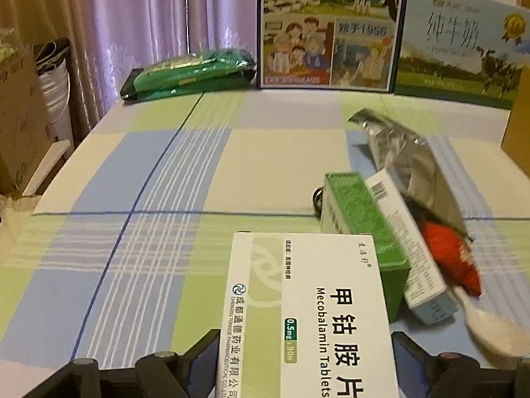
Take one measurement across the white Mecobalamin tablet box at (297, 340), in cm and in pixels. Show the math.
Real size ≈ 6.7 cm
Endpoints: (220, 340), (390, 342)
Size in pixels = √((390 - 220)² + (342 - 340)²) = 170 px
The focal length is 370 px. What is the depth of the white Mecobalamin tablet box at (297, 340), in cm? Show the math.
Distance = focal length × real size / size in pixels = 370 × 6.7 / 170 = 14.6 cm
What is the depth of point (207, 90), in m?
0.550
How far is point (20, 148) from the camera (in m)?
0.862
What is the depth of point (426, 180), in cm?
30.4
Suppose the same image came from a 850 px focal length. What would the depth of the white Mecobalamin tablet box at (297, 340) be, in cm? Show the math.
Distance = focal length × real size / size in pixels = 850 × 6.7 / 170 = 33.5 cm
